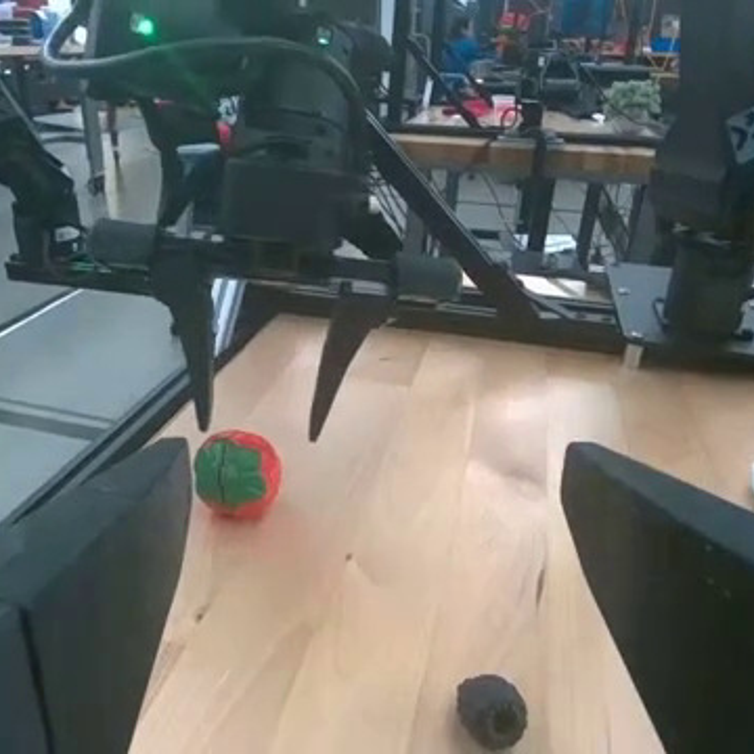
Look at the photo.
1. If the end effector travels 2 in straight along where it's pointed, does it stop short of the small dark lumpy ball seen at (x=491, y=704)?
yes
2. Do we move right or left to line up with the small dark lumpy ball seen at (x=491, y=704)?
right
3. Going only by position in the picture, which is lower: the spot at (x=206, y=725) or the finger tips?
the spot at (x=206, y=725)
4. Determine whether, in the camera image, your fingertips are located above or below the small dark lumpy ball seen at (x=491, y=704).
above
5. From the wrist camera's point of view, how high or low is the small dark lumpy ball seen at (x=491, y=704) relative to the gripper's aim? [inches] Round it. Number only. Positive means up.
-5
